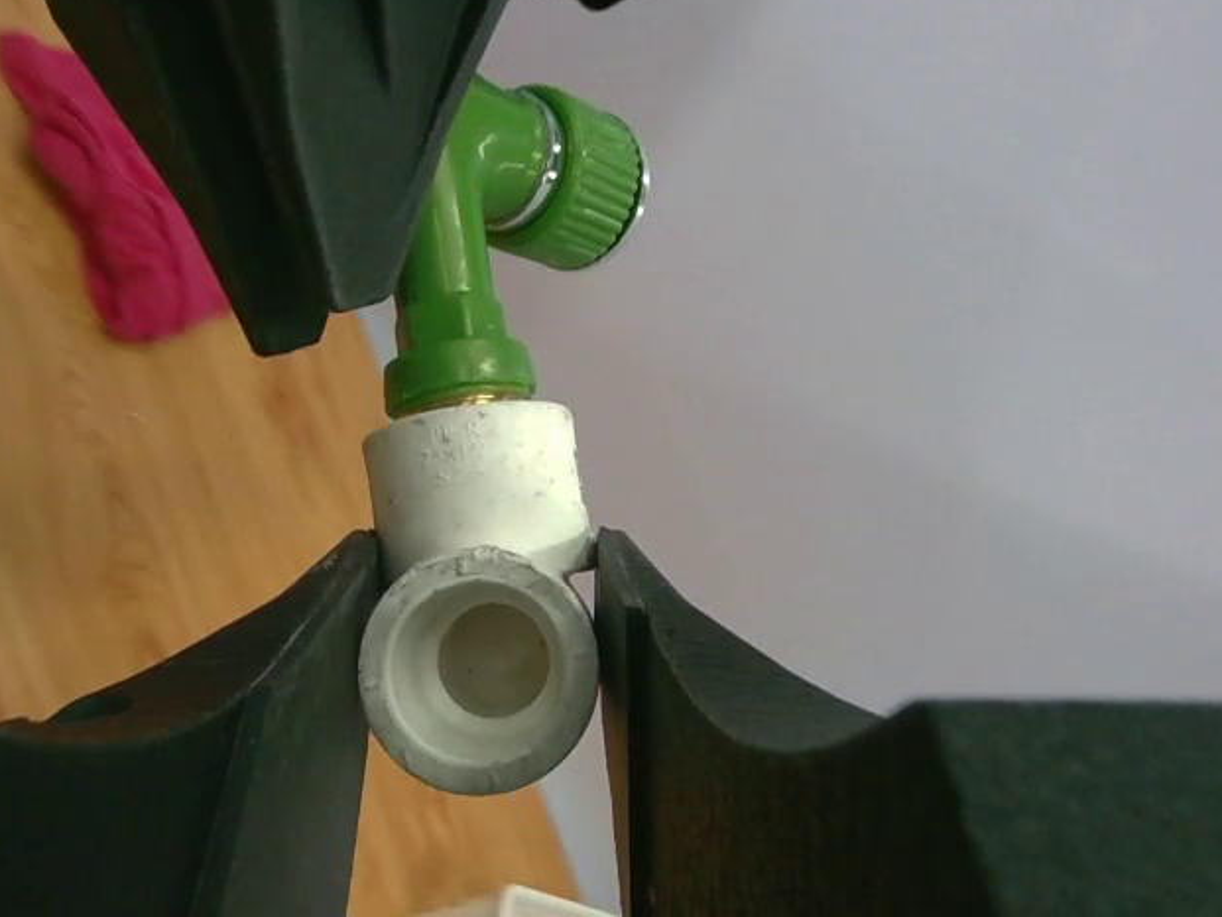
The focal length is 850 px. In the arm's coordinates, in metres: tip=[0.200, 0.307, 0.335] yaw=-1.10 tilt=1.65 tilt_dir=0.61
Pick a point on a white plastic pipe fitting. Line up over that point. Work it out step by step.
White plastic pipe fitting: pixel (477, 662)
Going straight down, the gripper lands at: (489, 551)
Offset right in the image ≈ -0.001 m
Offset up in the image ≈ -0.023 m
Image right, in the arm's axes = (cos(yaw), sin(yaw)) = (cos(-1.10), sin(-1.10)) = (0.454, -0.891)
Image up, in the arm's axes = (-sin(yaw), cos(yaw)) = (0.891, 0.454)
Move = offset right * image right + offset up * image up = -0.001 * (0.454, -0.891) + (-0.023) * (0.891, 0.454) = (-0.021, -0.010) m
Target = tip + move = (0.200, 0.307) + (-0.021, -0.010) = (0.179, 0.297) m
Length of the move = sqrt((-0.021)^2 + (-0.010)^2) = 0.023 m
Already lined up (within 0.02 m)? 0.023 >= 0.02, so no
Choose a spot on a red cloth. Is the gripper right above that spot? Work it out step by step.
Red cloth: pixel (152, 278)
Going straight down, the gripper lands at: (489, 551)
Offset right in the image ≈ 0.010 m (measured in the arm's xy plane; from this camera angle, the point appears left of the landing spot)
Offset up in the image ≈ 0.340 m
Image right, in the arm's axes = (cos(yaw), sin(yaw)) = (cos(-1.10), sin(-1.10)) = (0.454, -0.891)
Image up, in the arm's axes = (-sin(yaw), cos(yaw)) = (0.891, 0.454)
Move = offset right * image right + offset up * image up = 0.010 * (0.454, -0.891) + 0.340 * (0.891, 0.454) = (0.307, 0.145) m
Target = tip + move = (0.200, 0.307) + (0.307, 0.145) = (0.507, 0.452) m
Length of the move = sqrt(0.307^2 + 0.145^2) = 0.340 m
Lined up (within 0.02 m)? 0.340 >= 0.02, so no
